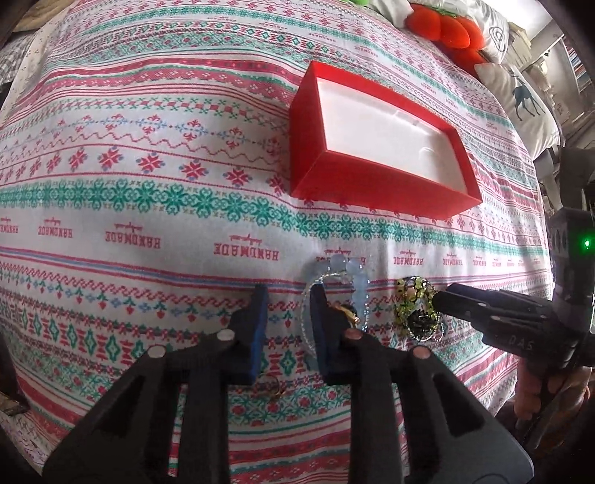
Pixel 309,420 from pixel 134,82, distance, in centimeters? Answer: 29.2 cm
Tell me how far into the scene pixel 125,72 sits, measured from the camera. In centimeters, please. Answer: 13.3 cm
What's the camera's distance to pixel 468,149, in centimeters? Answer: 27.4 cm
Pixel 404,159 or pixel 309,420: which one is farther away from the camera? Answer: pixel 404,159
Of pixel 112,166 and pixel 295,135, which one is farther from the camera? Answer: pixel 295,135
